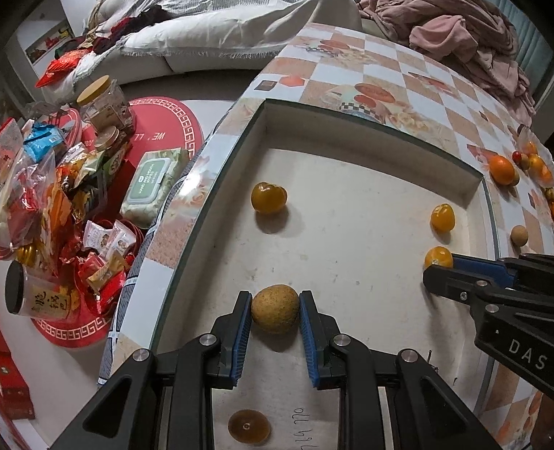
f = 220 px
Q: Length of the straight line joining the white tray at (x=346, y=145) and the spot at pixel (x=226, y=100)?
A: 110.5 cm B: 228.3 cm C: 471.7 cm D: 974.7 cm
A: A: 110.5 cm
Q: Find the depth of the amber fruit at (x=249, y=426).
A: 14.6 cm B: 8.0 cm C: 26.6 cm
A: B: 8.0 cm
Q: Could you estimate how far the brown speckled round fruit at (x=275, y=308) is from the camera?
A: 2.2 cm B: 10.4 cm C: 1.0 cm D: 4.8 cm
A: B: 10.4 cm
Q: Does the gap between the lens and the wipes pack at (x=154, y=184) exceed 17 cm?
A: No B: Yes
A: B: Yes
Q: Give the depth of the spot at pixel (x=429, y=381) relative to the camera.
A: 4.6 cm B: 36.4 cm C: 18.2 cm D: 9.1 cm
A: A: 4.6 cm
